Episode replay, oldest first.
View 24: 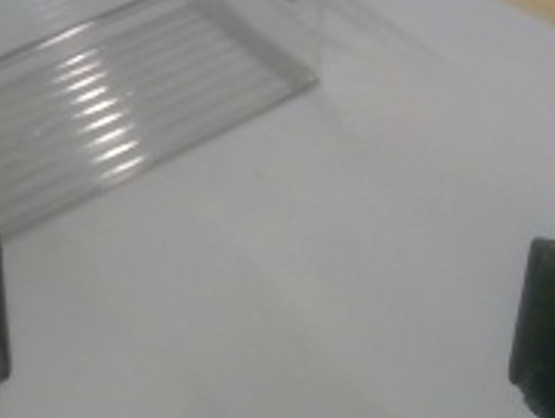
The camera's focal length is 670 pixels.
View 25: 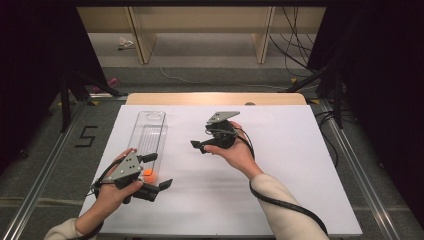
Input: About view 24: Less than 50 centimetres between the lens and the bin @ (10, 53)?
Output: yes
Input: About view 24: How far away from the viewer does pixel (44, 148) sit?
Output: 23.3 centimetres
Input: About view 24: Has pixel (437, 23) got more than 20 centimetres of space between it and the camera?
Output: yes
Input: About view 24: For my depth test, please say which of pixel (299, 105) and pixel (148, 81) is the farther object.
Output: pixel (299, 105)
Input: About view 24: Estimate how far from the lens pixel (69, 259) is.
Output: 23.9 centimetres
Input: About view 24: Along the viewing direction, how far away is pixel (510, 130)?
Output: 28.4 centimetres
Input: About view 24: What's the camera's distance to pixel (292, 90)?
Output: 29.7 centimetres
